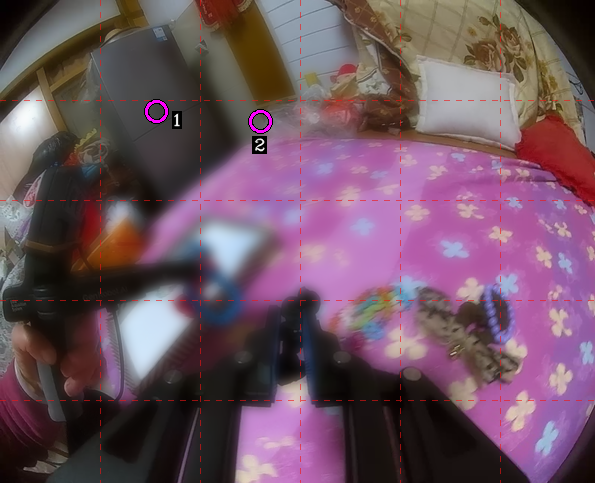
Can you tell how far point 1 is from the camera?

Close to 0.957 metres.

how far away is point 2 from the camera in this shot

Maybe 1.400 metres.

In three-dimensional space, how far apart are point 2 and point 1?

Around 0.726 metres, point to point.

